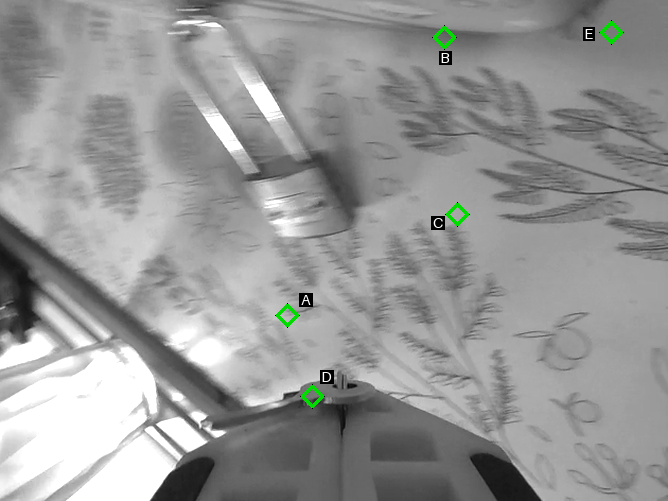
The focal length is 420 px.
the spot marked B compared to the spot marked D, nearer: The spot marked D
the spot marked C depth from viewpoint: 12.1 centimetres
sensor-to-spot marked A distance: 17.0 centimetres
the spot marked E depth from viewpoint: 9.1 centimetres
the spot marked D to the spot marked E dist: 10.3 centimetres
